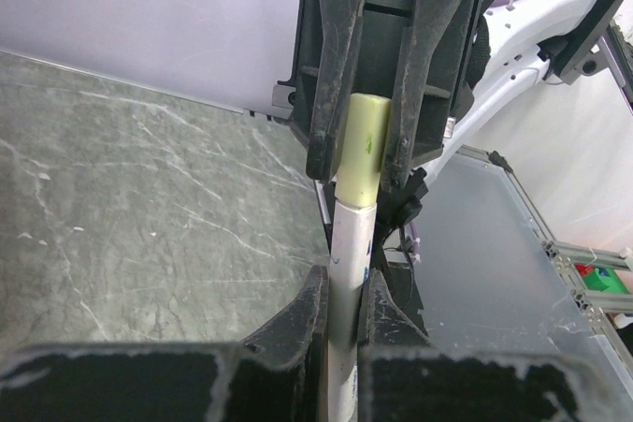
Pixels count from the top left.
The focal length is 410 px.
Tell me the width of the pale yellow-green pen cap in the real world. (Unit: millimetres)
approx. 11 millimeters
How far back from the lens is the pale yellow-green pen cap in millimetres?
approx. 101 millimeters
